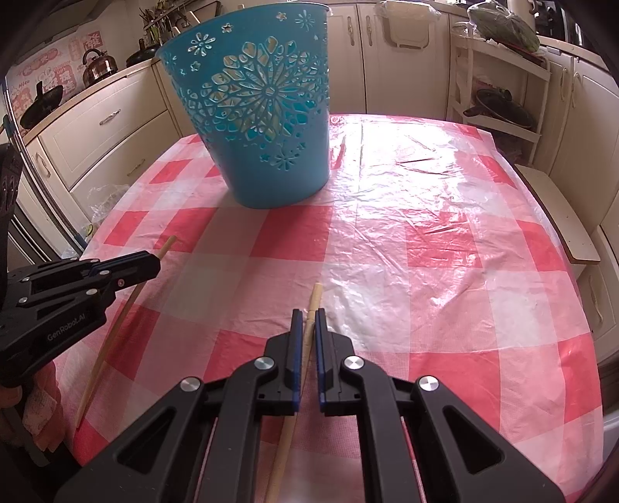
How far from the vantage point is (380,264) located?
148 millimetres

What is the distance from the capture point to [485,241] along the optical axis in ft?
0.466

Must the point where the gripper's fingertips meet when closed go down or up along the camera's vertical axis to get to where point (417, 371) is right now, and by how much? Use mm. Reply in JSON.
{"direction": "down", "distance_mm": 20}

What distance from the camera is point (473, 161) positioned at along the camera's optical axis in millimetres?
207

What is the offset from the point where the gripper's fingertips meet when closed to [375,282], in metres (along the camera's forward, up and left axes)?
(0.011, 0.022, -0.038)

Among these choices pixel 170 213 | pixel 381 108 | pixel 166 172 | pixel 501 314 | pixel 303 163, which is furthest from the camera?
pixel 381 108

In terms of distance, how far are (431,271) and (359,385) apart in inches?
3.81

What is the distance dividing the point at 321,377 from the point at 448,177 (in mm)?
214

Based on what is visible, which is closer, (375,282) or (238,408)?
(238,408)

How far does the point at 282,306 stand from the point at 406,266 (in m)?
0.081

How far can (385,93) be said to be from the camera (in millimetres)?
801

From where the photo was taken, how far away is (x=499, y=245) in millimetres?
137

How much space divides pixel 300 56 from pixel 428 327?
0.178m

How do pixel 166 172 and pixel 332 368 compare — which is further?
pixel 166 172

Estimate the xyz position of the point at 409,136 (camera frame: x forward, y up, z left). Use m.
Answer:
(0.251, 0.153, -0.125)

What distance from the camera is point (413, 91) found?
0.751 metres

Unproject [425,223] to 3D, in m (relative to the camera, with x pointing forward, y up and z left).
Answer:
(0.163, 0.027, -0.087)

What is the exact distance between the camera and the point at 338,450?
0.083 metres

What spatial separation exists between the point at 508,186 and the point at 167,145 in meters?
1.540

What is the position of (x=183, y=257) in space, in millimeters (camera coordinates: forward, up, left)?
(179, 1, 105)

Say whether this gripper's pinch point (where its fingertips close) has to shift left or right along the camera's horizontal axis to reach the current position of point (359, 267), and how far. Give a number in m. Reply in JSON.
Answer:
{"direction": "right", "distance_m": 0.031}

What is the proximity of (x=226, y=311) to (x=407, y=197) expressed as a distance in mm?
165

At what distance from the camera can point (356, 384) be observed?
0.071 metres

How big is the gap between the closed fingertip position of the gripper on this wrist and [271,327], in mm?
24

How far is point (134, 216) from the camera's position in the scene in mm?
234

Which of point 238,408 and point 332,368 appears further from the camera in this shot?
point 332,368

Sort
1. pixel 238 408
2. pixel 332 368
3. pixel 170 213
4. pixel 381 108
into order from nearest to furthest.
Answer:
pixel 238 408, pixel 332 368, pixel 170 213, pixel 381 108
